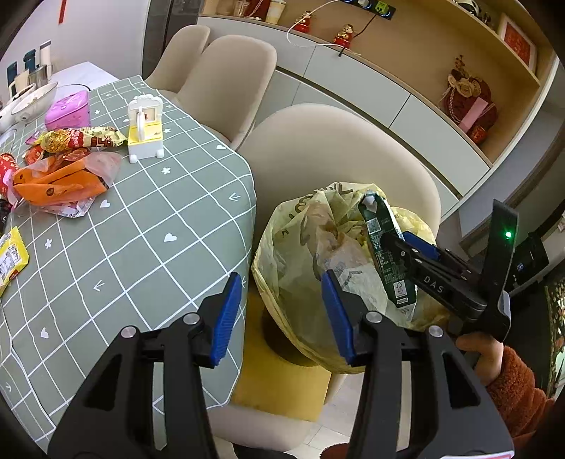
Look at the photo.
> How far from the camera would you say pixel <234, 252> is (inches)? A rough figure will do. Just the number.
9
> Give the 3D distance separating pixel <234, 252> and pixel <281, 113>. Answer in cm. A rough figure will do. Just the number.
22
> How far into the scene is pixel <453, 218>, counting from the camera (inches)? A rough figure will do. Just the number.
86
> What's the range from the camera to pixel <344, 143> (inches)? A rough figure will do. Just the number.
12
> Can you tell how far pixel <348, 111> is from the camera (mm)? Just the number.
753
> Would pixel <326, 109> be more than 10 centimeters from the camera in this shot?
Yes.
